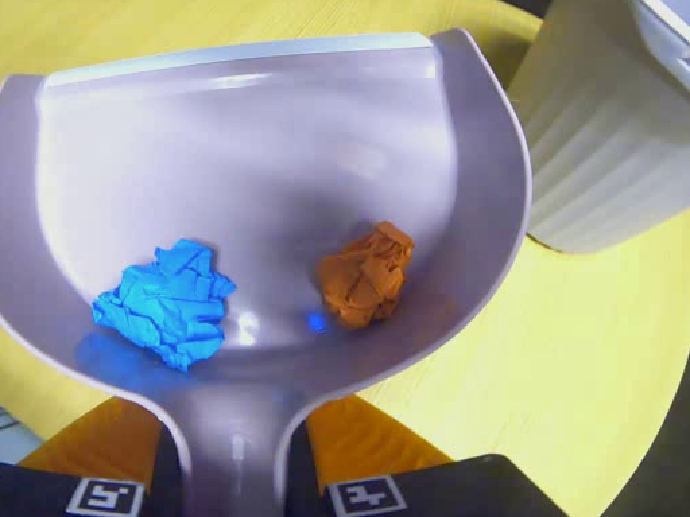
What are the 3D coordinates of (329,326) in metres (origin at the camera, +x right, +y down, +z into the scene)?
(-0.005, 0.029, 0.162)

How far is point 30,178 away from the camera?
0.148 metres

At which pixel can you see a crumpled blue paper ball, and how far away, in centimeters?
[166,303], 14.8 centimeters

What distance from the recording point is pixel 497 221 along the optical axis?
0.145m

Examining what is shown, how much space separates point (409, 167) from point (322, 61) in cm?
6.2

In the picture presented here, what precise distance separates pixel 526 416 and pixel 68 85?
31.4 centimetres

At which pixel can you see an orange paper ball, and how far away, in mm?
(367, 275), 160 mm

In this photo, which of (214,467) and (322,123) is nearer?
(214,467)

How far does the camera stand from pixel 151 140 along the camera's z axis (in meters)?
0.162

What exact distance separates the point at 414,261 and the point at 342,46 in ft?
0.343

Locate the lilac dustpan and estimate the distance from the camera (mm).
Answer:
(256, 147), 167 mm

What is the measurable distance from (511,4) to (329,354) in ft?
1.316

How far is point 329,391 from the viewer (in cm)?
12.0

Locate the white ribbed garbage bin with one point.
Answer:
(619,109)

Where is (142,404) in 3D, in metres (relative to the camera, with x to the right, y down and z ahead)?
(-0.054, 0.050, 0.108)

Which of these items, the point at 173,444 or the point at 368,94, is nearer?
the point at 173,444

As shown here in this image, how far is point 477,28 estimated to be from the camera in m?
0.315

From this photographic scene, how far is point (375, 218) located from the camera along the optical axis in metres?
0.172

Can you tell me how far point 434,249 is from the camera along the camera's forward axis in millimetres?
169

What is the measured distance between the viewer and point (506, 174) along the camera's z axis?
0.147 metres

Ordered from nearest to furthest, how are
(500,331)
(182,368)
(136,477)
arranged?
(136,477), (182,368), (500,331)
